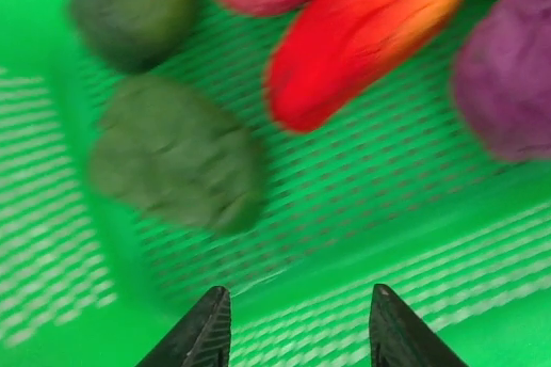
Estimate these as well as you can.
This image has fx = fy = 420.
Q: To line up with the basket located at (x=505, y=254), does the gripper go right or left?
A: right
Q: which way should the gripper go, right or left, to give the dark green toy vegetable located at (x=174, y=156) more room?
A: right
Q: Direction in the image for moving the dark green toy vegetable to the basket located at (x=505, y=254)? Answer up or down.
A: down
